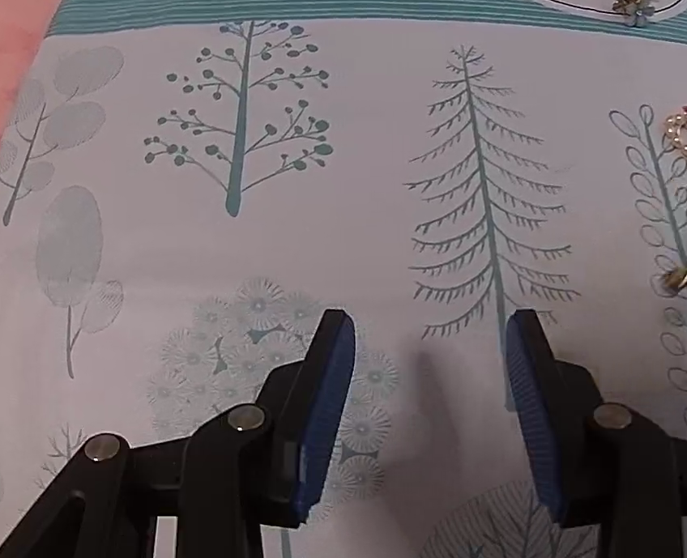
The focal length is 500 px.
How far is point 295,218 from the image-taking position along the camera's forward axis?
0.631 ft

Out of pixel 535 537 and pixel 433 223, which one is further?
pixel 433 223

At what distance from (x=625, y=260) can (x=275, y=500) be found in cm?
16.6

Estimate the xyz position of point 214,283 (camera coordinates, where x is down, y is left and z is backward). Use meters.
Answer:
(0.003, 0.049, -0.186)

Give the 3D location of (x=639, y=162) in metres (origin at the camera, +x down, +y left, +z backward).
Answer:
(-0.049, -0.133, -0.191)

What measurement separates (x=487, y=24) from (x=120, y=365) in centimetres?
23.0

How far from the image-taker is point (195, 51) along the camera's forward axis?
22.3cm

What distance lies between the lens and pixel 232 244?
190 mm

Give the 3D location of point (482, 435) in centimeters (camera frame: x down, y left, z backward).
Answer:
(5.6, -4.6, -16.4)

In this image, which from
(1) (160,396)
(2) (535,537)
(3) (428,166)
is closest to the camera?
(2) (535,537)

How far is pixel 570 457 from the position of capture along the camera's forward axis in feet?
0.242

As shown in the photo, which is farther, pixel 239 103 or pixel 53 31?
pixel 53 31

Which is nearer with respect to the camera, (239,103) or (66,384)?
(66,384)

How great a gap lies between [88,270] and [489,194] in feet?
0.555

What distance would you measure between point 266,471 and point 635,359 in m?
0.150

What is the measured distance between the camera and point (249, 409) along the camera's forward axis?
90 mm

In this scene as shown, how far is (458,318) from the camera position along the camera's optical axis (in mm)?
177

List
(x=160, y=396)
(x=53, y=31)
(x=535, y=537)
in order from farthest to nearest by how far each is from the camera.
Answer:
1. (x=53, y=31)
2. (x=160, y=396)
3. (x=535, y=537)

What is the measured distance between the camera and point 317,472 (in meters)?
0.089

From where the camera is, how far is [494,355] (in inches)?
6.78

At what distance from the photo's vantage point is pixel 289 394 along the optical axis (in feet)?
0.316

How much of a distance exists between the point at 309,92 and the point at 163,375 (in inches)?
5.26

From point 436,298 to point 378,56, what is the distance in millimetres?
118
